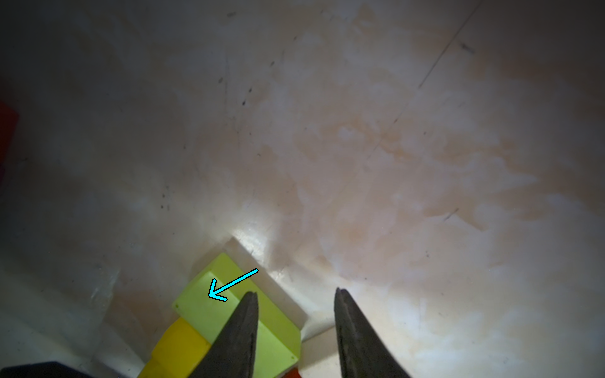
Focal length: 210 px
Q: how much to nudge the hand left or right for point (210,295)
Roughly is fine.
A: Should be 40 millimeters to the left.
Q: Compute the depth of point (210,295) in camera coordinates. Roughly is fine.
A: Approximately 99 millimeters.
